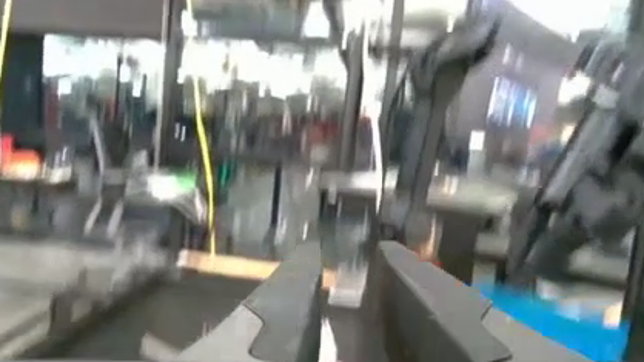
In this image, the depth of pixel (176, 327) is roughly 2.1 ft.
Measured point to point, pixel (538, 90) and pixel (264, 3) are 7.8 ft apart.
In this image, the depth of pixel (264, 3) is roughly 10.9 ft.
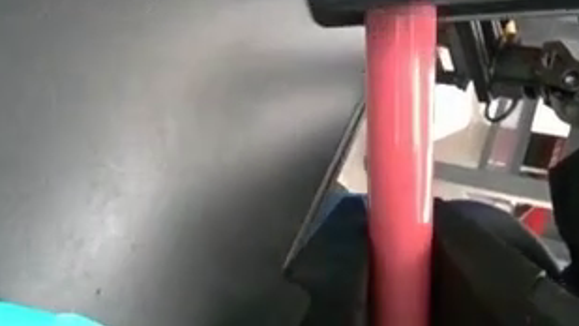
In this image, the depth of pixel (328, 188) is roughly 1.6 ft.
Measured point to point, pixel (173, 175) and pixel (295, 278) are 0.9 ft apart.
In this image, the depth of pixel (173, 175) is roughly 1.2 ft.
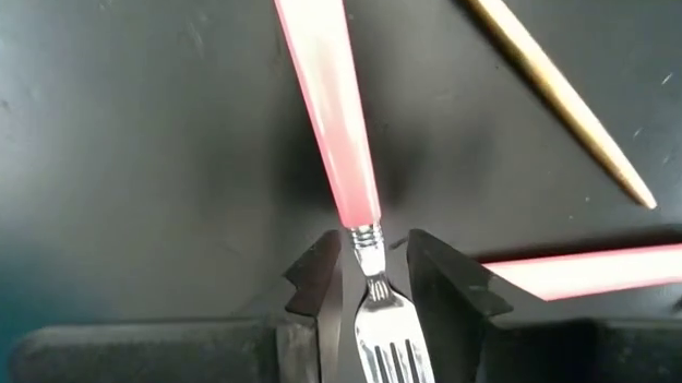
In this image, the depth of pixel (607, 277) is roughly 0.4 ft.
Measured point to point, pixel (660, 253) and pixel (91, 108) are 0.7 ft apart.
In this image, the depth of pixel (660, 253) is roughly 0.4 ft.
